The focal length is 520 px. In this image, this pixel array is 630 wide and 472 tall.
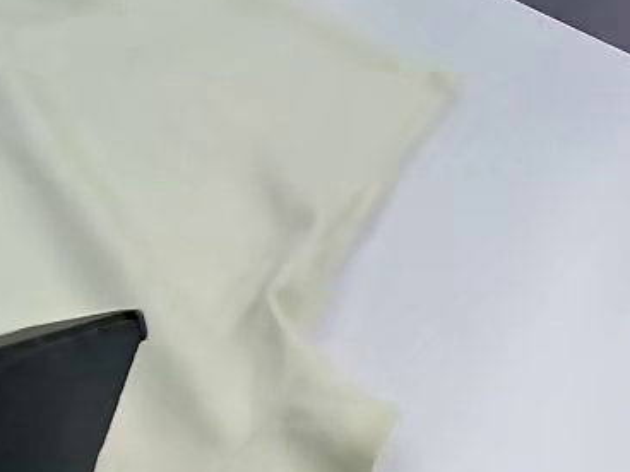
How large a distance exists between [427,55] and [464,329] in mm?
223

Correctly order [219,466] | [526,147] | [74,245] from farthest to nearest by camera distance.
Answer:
[526,147], [74,245], [219,466]

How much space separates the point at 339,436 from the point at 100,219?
0.139 meters

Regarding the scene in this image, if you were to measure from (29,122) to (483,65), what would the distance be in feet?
0.913

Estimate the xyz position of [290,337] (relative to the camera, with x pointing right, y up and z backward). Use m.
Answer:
(-0.010, -0.042, -0.213)

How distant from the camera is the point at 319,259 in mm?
242

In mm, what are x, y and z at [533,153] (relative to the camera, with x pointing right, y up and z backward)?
(136, 52, -315)

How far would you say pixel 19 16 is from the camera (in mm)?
333

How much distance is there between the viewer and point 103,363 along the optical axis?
0.302ft

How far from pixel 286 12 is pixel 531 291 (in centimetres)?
25.7

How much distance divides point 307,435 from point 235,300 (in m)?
0.066

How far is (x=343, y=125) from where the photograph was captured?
0.309m

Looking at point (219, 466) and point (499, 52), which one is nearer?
point (219, 466)

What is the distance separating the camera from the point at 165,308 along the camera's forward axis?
0.216 m

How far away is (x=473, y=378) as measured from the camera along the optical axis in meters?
0.208

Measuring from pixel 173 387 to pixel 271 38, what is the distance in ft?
0.800

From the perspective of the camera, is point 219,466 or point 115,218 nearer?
point 219,466

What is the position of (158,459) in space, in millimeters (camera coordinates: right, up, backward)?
(-52, -75, -177)

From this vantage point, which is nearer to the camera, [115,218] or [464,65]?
[115,218]

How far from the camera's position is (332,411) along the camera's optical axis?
193 millimetres

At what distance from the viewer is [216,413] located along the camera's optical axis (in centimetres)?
18.9

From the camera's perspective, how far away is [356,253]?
24.7 centimetres

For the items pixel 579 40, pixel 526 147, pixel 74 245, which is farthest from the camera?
pixel 579 40
